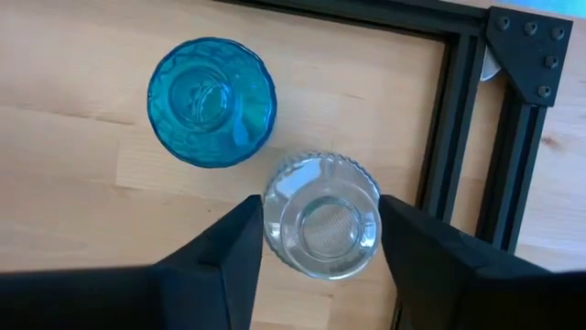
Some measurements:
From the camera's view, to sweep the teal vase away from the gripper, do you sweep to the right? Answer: no
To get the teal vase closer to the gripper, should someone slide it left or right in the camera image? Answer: right
